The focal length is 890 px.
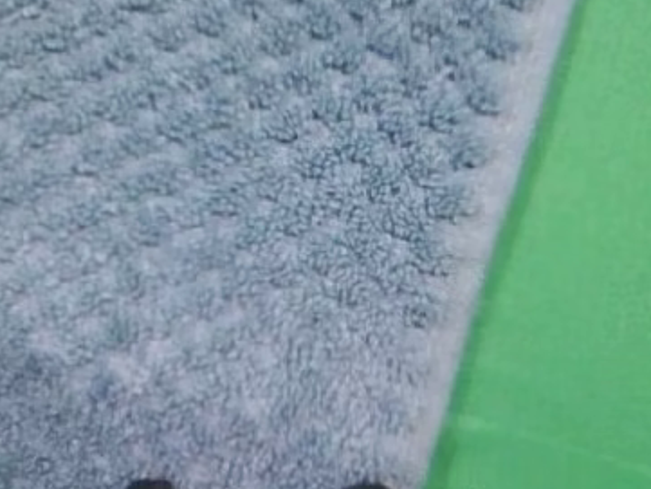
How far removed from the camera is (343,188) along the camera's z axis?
148 mm

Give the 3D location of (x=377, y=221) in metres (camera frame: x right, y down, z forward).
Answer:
(0.009, -0.004, 0.149)

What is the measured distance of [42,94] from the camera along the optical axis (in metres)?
0.15

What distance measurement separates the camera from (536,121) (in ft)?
0.49

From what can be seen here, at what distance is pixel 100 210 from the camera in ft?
0.48

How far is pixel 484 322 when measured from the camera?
0.493 feet

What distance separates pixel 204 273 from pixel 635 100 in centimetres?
7.5

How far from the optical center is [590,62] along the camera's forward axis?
150 mm

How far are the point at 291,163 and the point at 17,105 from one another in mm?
47

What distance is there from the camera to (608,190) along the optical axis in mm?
150

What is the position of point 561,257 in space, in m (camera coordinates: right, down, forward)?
(0.039, 0.002, 0.150)

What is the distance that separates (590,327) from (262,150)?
6.2 cm

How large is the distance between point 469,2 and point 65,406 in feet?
0.31

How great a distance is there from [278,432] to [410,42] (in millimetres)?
68

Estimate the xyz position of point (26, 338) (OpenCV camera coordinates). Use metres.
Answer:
(-0.051, 0.016, 0.148)

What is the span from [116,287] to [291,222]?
32mm

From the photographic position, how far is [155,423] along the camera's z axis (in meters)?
0.15

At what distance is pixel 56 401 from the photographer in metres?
0.15
